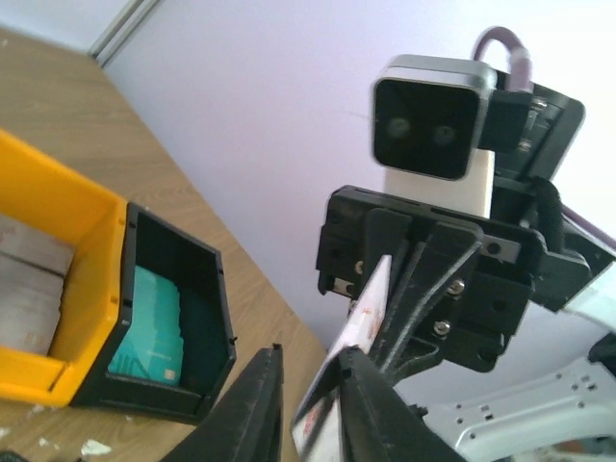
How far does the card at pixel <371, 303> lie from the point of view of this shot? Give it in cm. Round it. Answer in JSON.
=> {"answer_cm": 11}
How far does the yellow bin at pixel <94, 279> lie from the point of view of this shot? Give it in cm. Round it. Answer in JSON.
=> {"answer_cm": 30}
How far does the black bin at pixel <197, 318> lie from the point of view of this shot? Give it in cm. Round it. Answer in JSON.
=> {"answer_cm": 40}
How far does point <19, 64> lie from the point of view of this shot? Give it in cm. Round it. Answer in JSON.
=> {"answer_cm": 49}
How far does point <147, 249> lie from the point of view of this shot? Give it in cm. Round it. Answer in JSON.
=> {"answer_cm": 40}
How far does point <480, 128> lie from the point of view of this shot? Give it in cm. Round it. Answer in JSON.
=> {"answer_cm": 14}
